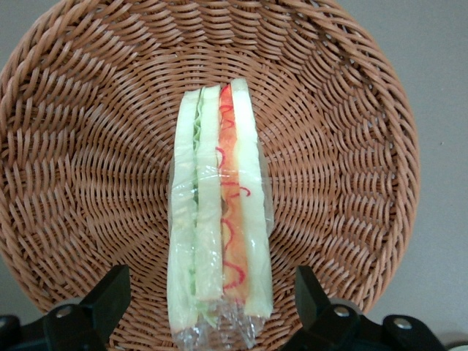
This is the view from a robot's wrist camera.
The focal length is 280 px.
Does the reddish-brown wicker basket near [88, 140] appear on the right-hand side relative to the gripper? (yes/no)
No
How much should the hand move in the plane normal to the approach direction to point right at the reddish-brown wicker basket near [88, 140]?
The gripper should go 10.4cm to the left and 7.2cm up.
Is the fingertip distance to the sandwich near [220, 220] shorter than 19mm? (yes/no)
No
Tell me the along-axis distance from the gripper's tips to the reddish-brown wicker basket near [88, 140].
Around 7.4cm to go.
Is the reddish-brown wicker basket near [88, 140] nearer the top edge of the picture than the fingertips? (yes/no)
Yes.
